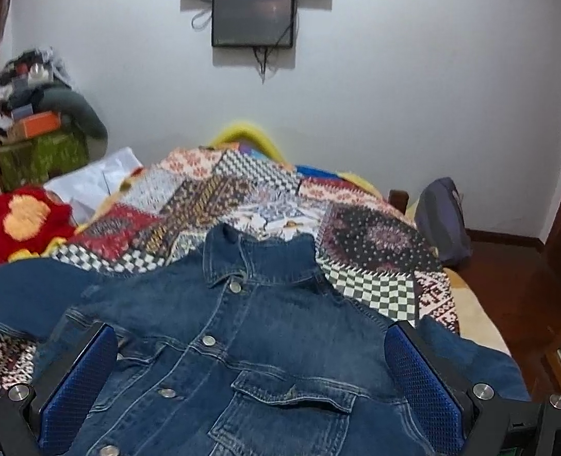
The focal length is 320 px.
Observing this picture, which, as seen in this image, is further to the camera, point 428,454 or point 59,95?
point 59,95

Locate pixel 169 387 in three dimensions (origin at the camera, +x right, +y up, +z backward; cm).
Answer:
(-11.8, -17.5, -30.1)

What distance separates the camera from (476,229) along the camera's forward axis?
1.809m

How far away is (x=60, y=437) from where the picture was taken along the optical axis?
0.188 ft

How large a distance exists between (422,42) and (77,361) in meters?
1.793

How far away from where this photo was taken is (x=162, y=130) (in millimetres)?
1682

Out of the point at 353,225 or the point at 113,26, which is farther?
the point at 113,26

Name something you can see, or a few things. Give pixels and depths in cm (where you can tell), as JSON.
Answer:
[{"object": "patchwork bedspread", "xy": [247, 197]}, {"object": "blue denim jacket", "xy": [247, 346], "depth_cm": 38.7}]

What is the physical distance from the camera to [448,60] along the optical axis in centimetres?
135.0

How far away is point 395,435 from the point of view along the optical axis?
0.249 m

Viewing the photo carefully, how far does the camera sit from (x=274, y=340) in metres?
0.400

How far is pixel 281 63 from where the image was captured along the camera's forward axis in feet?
4.798

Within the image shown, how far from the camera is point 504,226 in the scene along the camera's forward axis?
5.841 ft

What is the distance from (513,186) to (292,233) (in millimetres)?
1849

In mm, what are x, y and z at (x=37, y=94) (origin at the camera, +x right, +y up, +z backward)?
(-1295, 738, -1229)

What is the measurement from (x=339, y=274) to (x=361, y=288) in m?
0.046

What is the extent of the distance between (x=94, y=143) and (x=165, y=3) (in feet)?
3.239

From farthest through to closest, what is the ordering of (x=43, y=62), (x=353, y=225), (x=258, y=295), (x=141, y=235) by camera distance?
(x=43, y=62) > (x=353, y=225) > (x=141, y=235) > (x=258, y=295)
